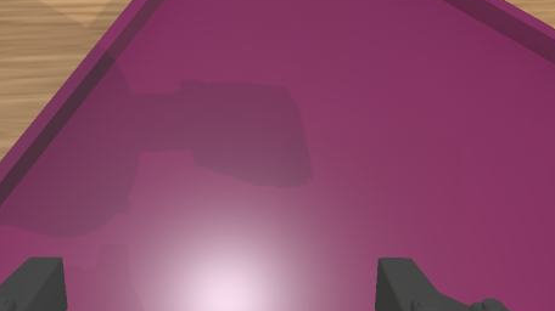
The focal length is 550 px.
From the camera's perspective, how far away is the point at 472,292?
0.229 meters

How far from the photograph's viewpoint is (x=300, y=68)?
248mm

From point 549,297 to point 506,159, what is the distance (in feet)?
0.196

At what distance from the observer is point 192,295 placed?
0.704ft

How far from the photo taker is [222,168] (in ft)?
0.757

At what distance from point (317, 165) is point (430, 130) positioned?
55 mm

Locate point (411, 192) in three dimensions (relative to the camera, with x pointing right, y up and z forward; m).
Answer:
(0.058, -0.016, 0.238)

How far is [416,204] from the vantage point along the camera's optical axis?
237mm

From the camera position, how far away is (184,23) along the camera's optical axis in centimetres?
24.8

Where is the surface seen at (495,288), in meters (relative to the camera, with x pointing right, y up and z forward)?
(0.090, -0.055, 0.231)

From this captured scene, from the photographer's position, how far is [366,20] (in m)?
0.260

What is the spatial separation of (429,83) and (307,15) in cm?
6.4

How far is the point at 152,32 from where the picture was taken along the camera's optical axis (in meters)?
0.244

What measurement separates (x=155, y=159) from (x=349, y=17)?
113mm

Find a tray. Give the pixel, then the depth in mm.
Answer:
[309, 167], 236 mm
